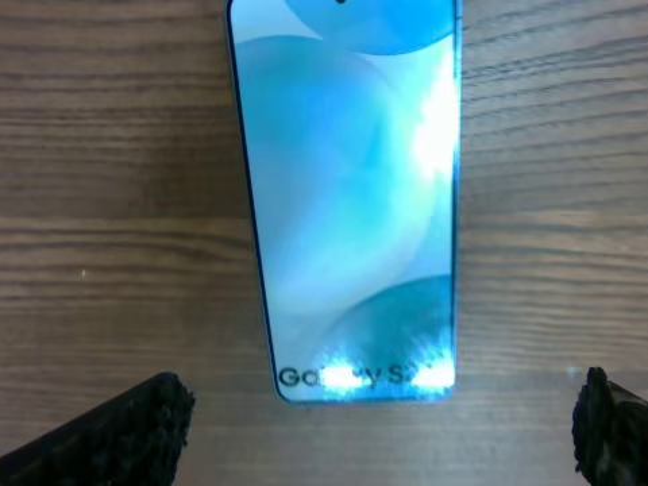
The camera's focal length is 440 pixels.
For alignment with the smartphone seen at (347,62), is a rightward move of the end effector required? no
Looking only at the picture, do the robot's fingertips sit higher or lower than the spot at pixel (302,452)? higher
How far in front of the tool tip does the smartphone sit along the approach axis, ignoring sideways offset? 8.6 centimetres
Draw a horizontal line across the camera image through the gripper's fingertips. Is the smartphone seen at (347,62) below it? no
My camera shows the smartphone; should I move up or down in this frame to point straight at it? up
